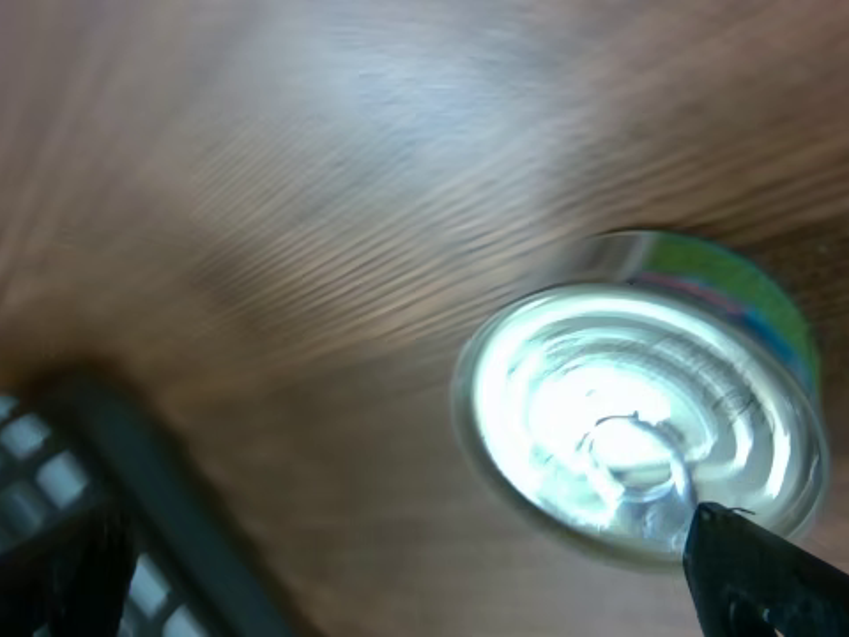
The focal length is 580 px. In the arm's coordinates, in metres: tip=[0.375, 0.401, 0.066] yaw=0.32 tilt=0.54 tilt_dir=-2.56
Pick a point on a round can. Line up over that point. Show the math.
Round can: at (637, 386)
Where the gripper would land: (511, 382)
Error right in the picture ≈ 0.026 m
Error up in the picture ≈ 0.008 m
Picture right, in the arm's axes = (cos(yaw), sin(yaw)) = (cos(0.32), sin(0.32)) = (0.949, 0.315)
Picture up, in the arm's axes = (-sin(yaw), cos(yaw)) = (-0.315, 0.949)
Move = error right × picture right + error up × picture up = 0.026 × (0.949, 0.315) + 0.008 × (-0.315, 0.949) = (0.022, 0.016) m
Goal = tip + move = (0.375, 0.401) + (0.022, 0.016) = (0.397, 0.417) m
Length of the move = √(0.022² + 0.016²) = 0.027 m
Already lined up (within 0.02 m)? 0.027 ≥ 0.02, so no
